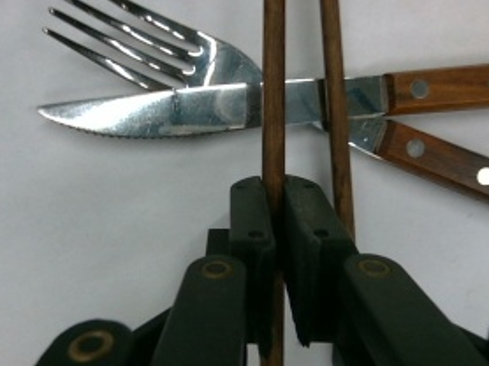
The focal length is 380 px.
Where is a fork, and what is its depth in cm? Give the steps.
Pixel: (217, 64)
Edge pixels: (136, 82), (167, 17)
Size in the image = √((167 - 136)² + (82 - 17)²) = 72 px
True size ≈ 2.3 cm
Depth = focal length · true size / size in the image = 380 · 2.3 / 72 = 12.1 cm
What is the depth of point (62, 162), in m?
0.123
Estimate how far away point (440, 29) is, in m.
0.132
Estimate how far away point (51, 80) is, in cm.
12.1
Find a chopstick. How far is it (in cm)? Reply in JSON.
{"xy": [273, 53], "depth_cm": 9.6}
